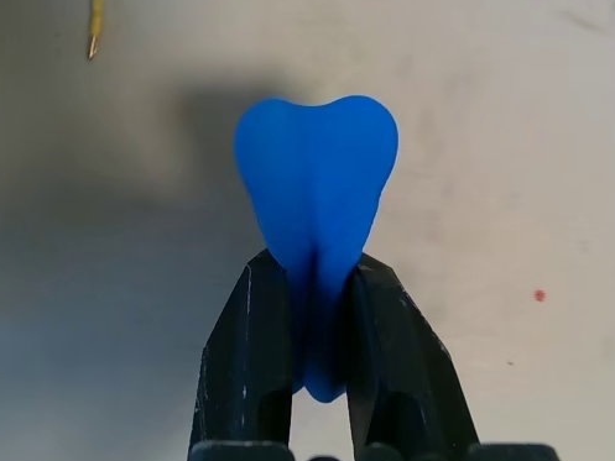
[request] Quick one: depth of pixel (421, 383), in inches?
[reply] 3.3 in.
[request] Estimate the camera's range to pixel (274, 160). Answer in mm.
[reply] 102 mm.
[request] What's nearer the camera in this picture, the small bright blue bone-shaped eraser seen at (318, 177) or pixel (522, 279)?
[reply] Pretty sure it's the small bright blue bone-shaped eraser seen at (318, 177).
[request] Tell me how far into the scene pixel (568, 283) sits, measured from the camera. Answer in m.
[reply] It's roughly 0.154 m from the lens.
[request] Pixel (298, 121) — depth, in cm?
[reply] Somewhere near 10.0 cm.
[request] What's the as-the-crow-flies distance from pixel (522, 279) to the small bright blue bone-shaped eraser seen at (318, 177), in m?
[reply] I'd say 0.085 m.
